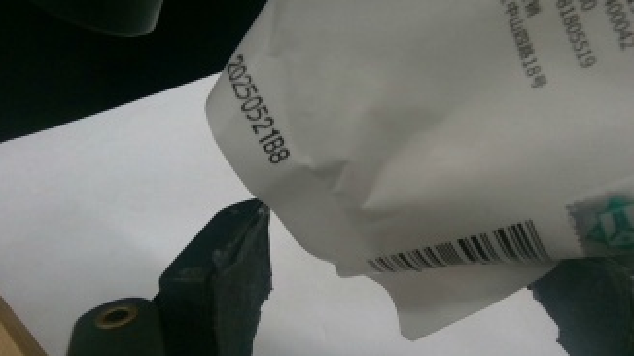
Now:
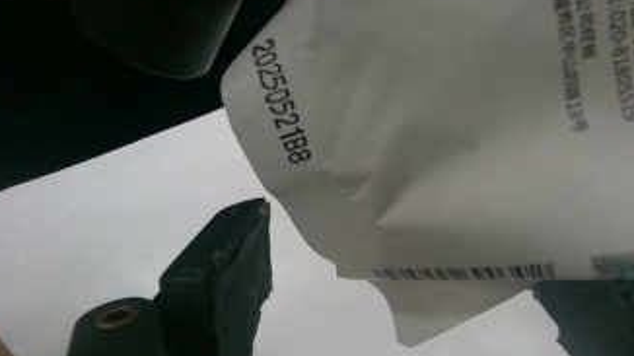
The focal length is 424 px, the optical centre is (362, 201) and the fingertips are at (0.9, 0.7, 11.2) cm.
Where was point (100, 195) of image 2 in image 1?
[96, 150]
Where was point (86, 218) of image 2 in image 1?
[80, 172]
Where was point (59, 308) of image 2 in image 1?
[50, 255]
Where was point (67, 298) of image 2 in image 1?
[57, 246]
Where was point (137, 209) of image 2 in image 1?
[132, 163]
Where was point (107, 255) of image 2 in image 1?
[99, 206]
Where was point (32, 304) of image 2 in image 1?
[22, 250]
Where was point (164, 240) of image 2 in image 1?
[157, 193]
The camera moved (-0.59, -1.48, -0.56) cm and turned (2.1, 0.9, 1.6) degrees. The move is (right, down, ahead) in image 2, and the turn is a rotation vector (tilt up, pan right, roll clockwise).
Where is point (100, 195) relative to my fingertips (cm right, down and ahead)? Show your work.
In image 1: (96, 150)
Lens distortion: small
With the camera's turn undone = (96, 150) rotated by (-2.1, -0.9, -1.6) degrees = (86, 173)
Parallax in y = 173 − 195 = -22 px
Pixels from centre = 173 − 201 = -28 px
Depth = (focal length × move down − pixels from centre × move ahead) ÷ parallax = (424 × (-1.48) − (-28) × (-0.56)) ÷ (-22) = (-627.52 − 15.68) ÷ (-22) = -643.2 ÷ (-22) = 29.2 cm
Right of the camera ≈ -18.2 cm
Down from the camera ≈ -0.4 cm
From the fingertips = (right, down, depth) − fingertips = (-18.2, -0.4, 29.2) − (0.9, 0.7, 11.2) = (-19.1, -1.1, 18.0) cm
Between the fingers? no
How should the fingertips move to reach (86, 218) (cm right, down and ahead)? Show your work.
In image 1: (80, 172)
Lens distortion: small
With the camera's turn undone = (80, 172) rotated by (-2.1, -0.9, -1.6) degrees = (70, 195)
Parallax in y = 195 − 218 = -23 px
Pixels from centre = 195 − 201 = -6 px
Depth = (focal length × move down − pixels from centre × move ahead) ÷ parallax = (424 × (-1.48) − (-6) × (-0.56)) ÷ (-23) = (-627.52 − 3.36) ÷ (-23) = -630.88 ÷ (-23) = 27.4 cm
Right of the camera ≈ -18.0 cm
Down from the camera ≈ 1.1 cm
From the fingertips = (right, down, depth) − fingertips = (-18.0, 1.1, 27.4) − (0.9, 0.7, 11.2) = (-18.9, 0.4, 16.2) cm
Between the fingers? no
